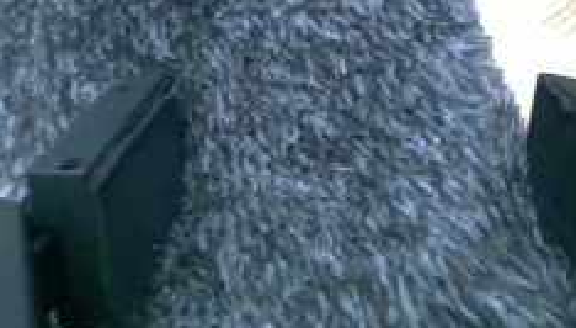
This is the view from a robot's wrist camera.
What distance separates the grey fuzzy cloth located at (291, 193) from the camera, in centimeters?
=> 9.4 centimeters
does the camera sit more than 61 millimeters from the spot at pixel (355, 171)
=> Yes
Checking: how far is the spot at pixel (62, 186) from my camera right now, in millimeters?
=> 64 millimeters
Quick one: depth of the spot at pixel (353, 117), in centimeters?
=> 9.5 centimeters
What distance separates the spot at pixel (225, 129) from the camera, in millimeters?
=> 90 millimeters
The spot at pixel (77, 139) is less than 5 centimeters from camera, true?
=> No
